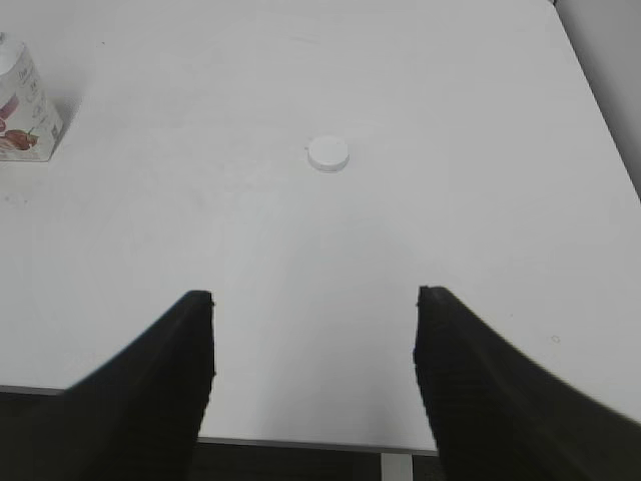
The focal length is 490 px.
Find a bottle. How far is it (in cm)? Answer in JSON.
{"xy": [30, 119], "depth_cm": 41.3}
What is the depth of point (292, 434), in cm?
32.4
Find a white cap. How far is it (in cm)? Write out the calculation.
Position in the image: (328, 150)
Edge pixels: (308, 153), (348, 153)
Span in pixels = 348 - 308 = 40 px
Real span ≈ 3.8 cm
Distance from the camera = focal length × real span / span in pixels = 490 × 3.8 / 40 = 46.5 cm
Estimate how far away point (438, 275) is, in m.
0.40
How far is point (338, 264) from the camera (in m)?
0.40
